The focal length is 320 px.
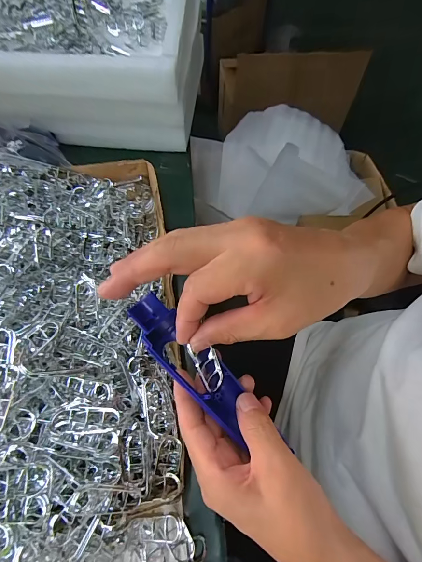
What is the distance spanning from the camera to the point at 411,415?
26.6 centimetres

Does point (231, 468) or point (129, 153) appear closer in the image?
point (231, 468)

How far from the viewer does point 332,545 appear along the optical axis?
0.623 ft

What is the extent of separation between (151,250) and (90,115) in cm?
39.5

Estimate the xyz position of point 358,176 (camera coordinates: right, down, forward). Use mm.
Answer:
(508, -347, 1135)

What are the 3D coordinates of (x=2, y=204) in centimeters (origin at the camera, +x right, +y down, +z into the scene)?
(-24.1, -8.5, 38.9)

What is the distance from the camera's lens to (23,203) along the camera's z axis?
39.7cm

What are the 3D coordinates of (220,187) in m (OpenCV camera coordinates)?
(0.036, -0.331, 1.220)

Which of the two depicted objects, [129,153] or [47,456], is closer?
[47,456]

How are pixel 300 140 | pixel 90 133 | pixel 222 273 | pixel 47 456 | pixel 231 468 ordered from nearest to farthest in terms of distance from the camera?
pixel 222 273 < pixel 231 468 < pixel 47 456 < pixel 90 133 < pixel 300 140

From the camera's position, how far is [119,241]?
0.397 meters

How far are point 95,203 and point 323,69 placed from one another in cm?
143.5

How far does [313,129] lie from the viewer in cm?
116.5

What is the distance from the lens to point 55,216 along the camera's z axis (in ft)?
1.285

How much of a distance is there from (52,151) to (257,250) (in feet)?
1.527

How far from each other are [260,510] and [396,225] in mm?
301

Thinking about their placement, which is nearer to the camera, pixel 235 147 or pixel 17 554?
pixel 17 554

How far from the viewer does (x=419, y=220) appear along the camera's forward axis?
0.339 meters

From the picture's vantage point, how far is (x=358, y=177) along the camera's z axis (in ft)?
3.698

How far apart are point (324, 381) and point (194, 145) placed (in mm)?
959

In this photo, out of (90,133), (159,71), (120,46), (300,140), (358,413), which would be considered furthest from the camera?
(300,140)

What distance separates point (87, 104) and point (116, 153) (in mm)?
90

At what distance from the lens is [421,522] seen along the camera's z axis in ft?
0.780
